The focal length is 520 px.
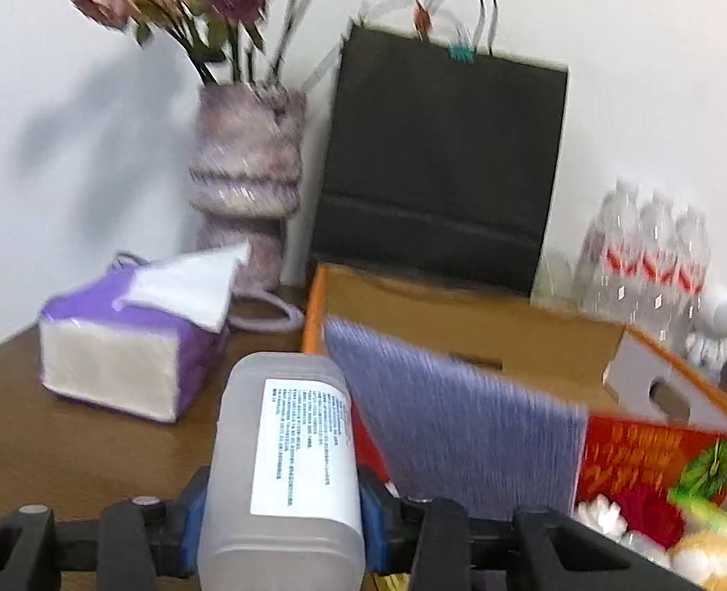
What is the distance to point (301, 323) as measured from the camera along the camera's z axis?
0.511 m

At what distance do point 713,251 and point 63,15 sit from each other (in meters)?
1.025

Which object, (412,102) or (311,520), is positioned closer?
(311,520)

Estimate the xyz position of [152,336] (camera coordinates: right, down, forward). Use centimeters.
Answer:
(-12.2, 2.3, 28.2)

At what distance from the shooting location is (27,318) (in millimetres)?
710

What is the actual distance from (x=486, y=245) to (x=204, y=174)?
0.315 m

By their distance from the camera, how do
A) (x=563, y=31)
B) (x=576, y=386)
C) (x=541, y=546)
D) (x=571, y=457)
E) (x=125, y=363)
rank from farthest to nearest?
(x=563, y=31)
(x=576, y=386)
(x=125, y=363)
(x=571, y=457)
(x=541, y=546)

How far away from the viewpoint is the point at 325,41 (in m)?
0.603

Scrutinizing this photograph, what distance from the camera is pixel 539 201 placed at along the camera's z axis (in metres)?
0.537

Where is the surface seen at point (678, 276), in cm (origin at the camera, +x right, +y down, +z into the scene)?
(43.6, -3.7, 61.7)

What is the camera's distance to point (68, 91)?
24.48 inches

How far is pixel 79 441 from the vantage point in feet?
0.853

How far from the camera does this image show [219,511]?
0.319 feet

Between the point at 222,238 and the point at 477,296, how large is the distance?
28.5 cm

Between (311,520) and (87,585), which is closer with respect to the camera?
(311,520)

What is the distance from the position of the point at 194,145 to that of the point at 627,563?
0.566m

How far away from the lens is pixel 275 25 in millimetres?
599

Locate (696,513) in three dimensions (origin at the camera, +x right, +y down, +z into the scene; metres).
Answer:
(0.209, 0.122, 0.246)

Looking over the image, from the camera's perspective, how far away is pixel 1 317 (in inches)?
27.97

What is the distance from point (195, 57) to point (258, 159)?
5.27 inches

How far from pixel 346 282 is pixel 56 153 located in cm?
50.6

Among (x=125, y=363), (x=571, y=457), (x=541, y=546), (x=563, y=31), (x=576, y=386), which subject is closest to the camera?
(x=541, y=546)

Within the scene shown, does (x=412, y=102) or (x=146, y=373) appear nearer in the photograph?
(x=146, y=373)
